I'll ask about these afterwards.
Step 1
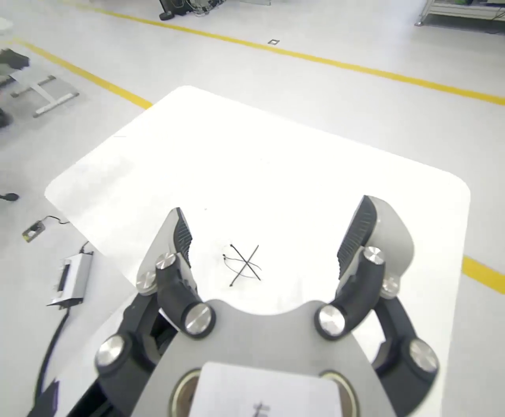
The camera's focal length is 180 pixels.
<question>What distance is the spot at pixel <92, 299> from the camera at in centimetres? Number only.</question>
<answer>99.9</answer>
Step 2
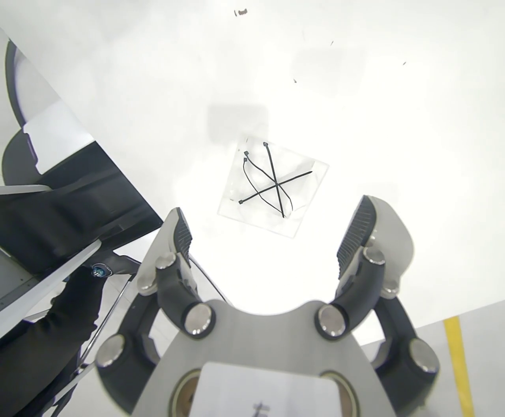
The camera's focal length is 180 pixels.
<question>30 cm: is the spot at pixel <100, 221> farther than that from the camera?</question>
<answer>yes</answer>
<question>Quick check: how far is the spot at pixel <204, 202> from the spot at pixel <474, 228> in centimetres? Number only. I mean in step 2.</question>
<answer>36.9</answer>
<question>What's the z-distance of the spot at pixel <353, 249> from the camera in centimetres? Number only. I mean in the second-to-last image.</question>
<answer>8.7</answer>
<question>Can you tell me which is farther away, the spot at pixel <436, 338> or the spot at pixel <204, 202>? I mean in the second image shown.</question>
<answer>spot at pixel <436, 338></answer>
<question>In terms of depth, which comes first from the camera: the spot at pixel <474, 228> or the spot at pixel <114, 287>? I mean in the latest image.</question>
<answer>spot at pixel <474, 228></answer>
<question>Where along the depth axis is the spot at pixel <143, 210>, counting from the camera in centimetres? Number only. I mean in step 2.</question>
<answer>57.6</answer>
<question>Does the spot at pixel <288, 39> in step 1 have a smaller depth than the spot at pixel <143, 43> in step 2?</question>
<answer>no</answer>
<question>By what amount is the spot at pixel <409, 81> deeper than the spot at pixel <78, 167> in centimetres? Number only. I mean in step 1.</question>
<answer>110.3</answer>
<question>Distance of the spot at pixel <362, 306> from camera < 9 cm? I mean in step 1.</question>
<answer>yes</answer>
